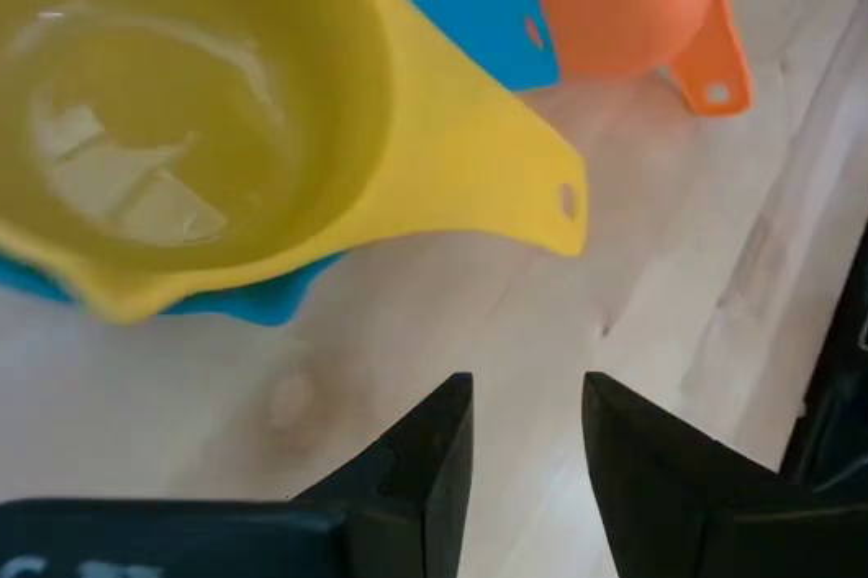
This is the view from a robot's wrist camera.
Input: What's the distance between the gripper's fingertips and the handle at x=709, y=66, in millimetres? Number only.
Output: 179
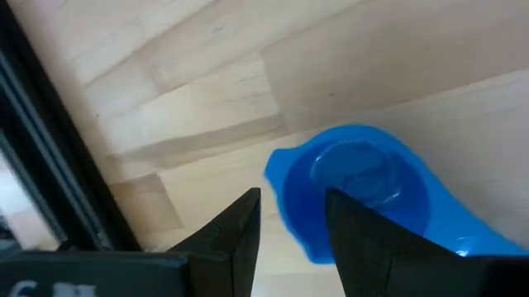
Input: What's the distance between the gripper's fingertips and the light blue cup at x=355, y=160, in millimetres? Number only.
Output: 41
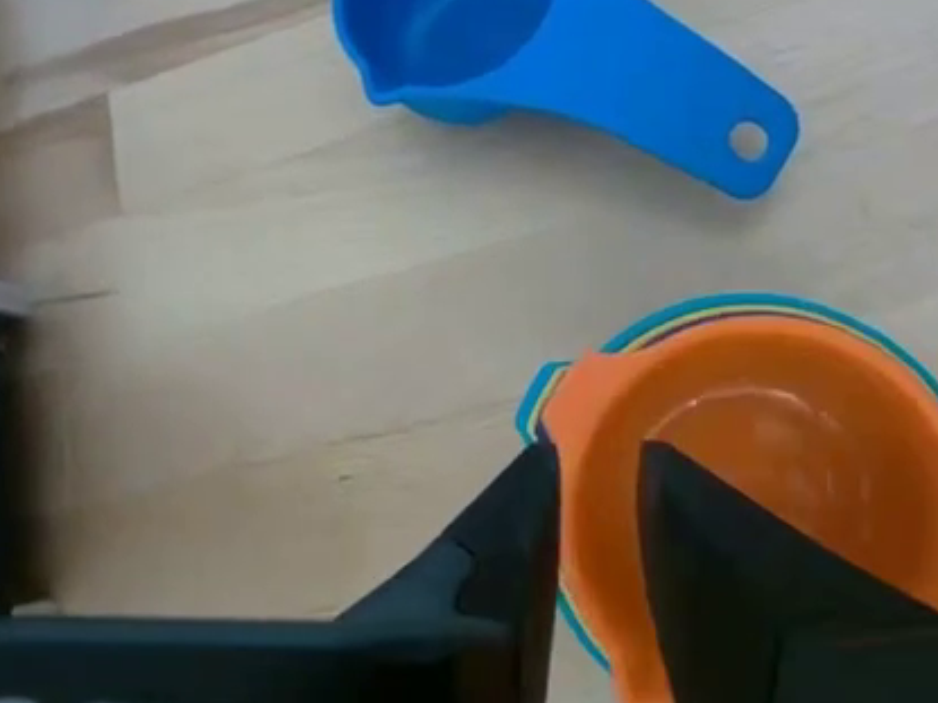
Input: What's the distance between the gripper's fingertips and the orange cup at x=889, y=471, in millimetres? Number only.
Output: 59
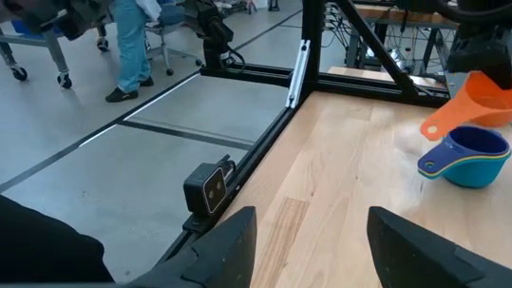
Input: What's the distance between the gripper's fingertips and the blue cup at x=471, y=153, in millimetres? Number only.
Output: 363
